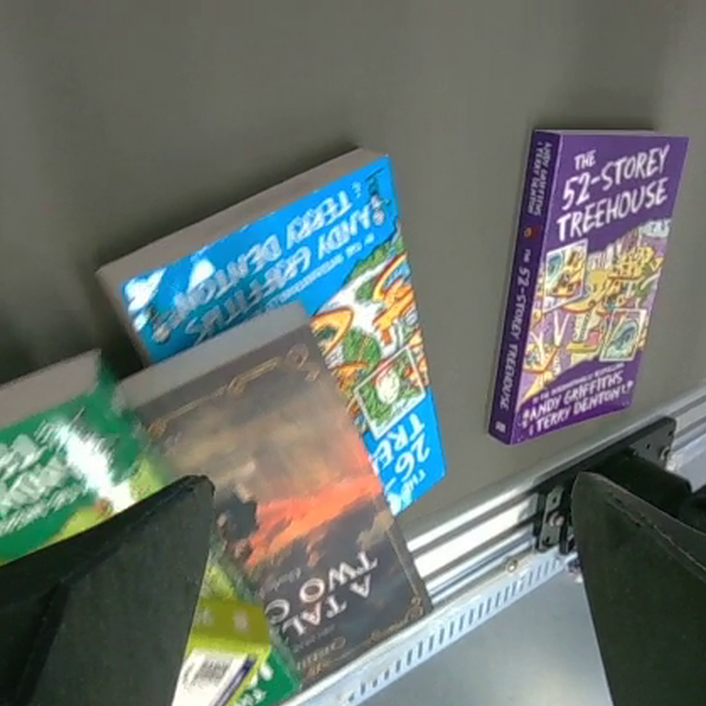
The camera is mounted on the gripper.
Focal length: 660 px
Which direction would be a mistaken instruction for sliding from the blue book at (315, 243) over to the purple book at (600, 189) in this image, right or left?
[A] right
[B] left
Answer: B
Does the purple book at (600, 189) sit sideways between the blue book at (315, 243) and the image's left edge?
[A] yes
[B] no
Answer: B
